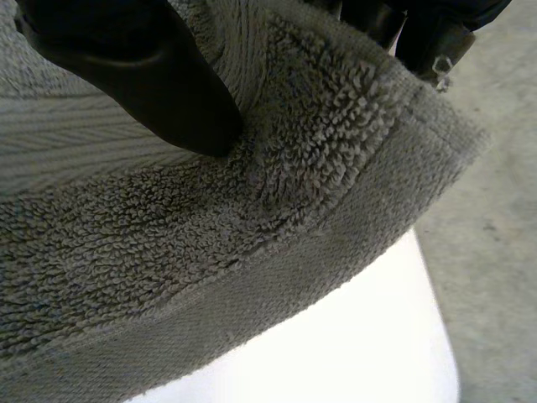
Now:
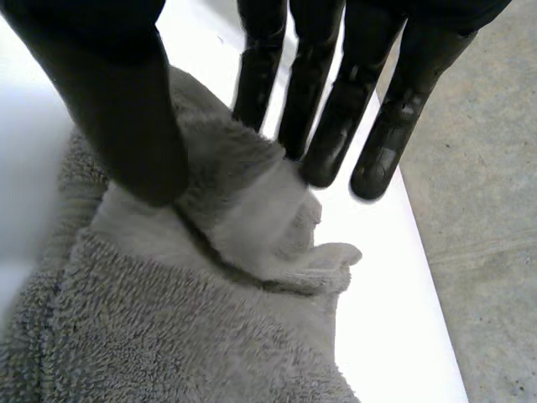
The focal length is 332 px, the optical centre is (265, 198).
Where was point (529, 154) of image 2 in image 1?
out of view
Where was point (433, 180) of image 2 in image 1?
out of view
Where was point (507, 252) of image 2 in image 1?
out of view
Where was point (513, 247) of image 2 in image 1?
out of view
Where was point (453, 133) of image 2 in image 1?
out of view
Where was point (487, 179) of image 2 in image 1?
out of view
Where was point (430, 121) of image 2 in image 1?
out of view
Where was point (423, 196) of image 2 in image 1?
out of view
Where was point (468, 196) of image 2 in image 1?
out of view
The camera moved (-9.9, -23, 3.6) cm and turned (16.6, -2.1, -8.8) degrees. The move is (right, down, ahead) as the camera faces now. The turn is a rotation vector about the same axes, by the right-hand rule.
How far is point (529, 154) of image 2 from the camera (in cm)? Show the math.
Same point in image 1: out of view, so can't triangulate
Depth by eye: about 55.9 cm
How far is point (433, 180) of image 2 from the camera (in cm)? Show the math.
Same point in image 1: out of view, so can't triangulate
Depth by eye: about 65.1 cm
